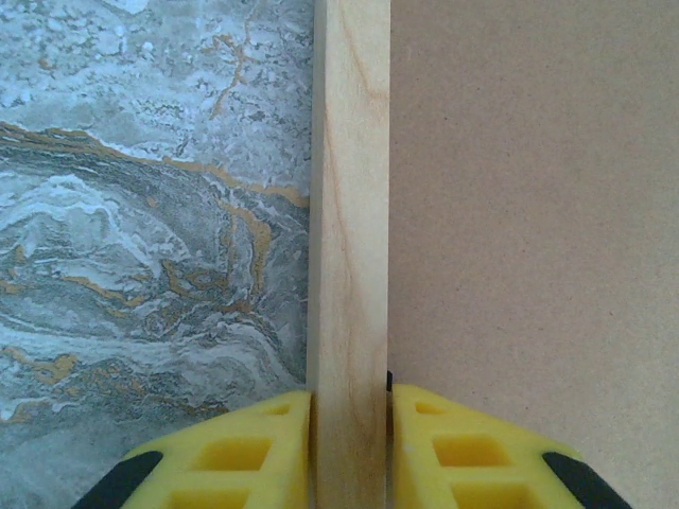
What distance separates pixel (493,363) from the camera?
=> That's 0.11 m.
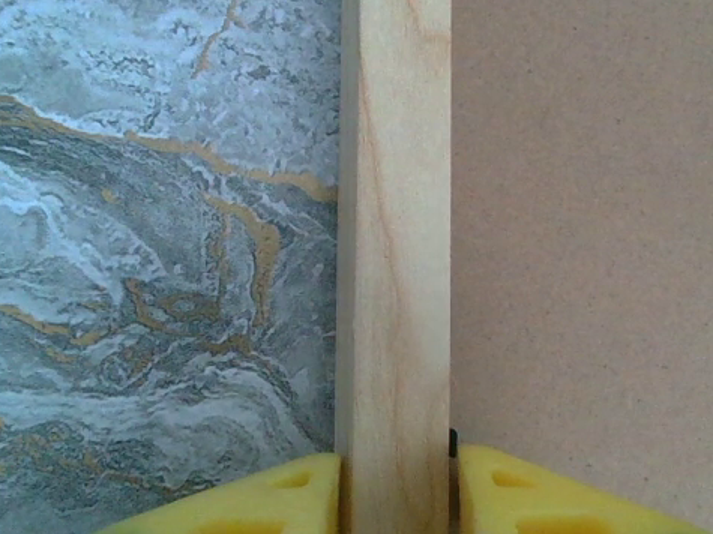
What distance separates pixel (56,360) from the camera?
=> That's 0.09 m.
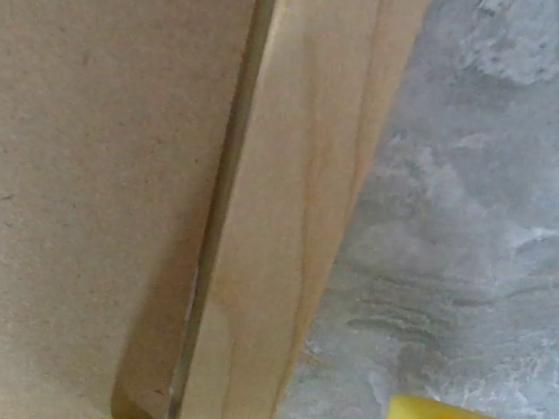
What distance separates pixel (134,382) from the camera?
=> That's 0.08 m.
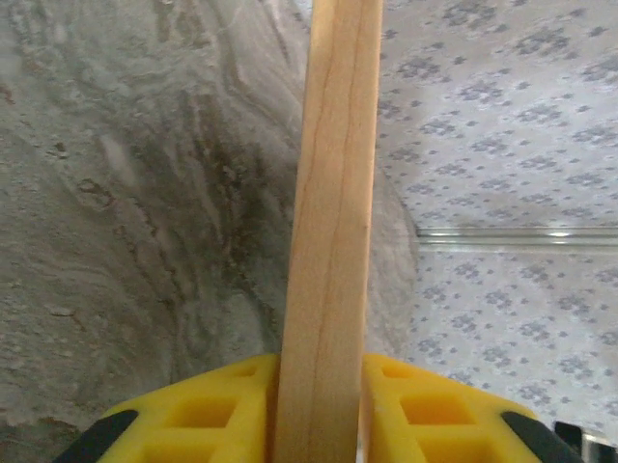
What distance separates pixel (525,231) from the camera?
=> That's 0.78 m.
